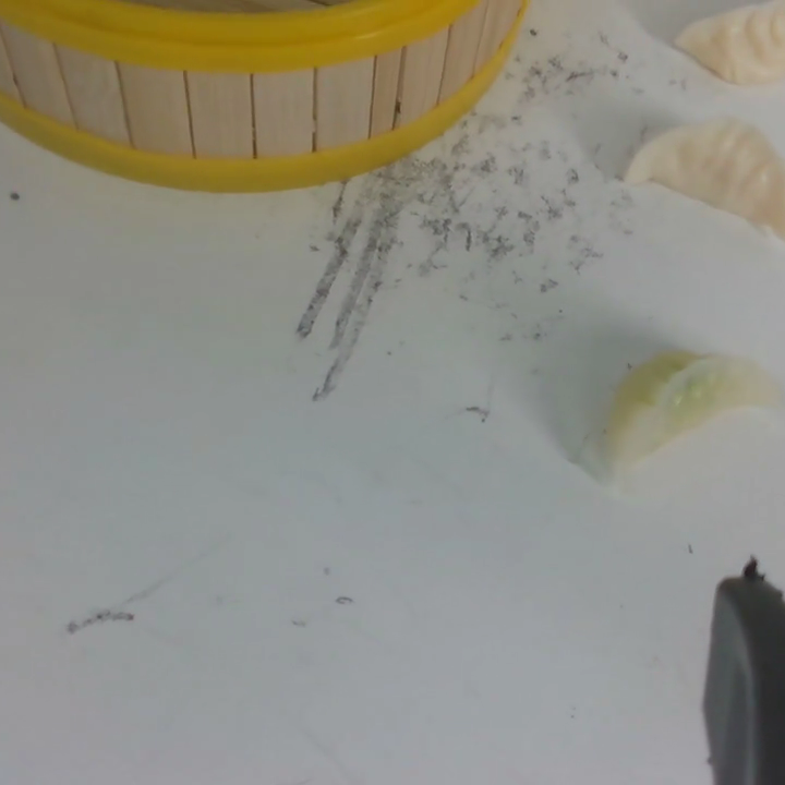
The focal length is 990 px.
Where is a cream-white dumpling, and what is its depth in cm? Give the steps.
Pixel: (713, 159)
Edge pixels: (711, 205), (742, 122)
Apparent size = √((742 - 711)² + (205 - 122)²) = 89 px
Actual size ≈ 2.9 cm
Distance from the camera = focal length × actual size / apparent size = 990 × 2.9 / 89 = 32.3 cm
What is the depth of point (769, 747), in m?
0.08
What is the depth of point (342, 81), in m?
0.29
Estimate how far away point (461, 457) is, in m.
0.29
